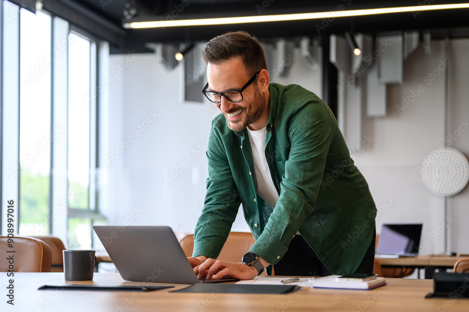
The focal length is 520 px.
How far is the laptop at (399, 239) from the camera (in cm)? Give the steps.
Edge pixels: (378, 239), (420, 239)
Actual size: about 34.4 cm
Size in the image = 420 - 378 = 42 px
Distance = focal length * actual size / size in the image = 520 * 34.4 / 42 = 425.9 cm
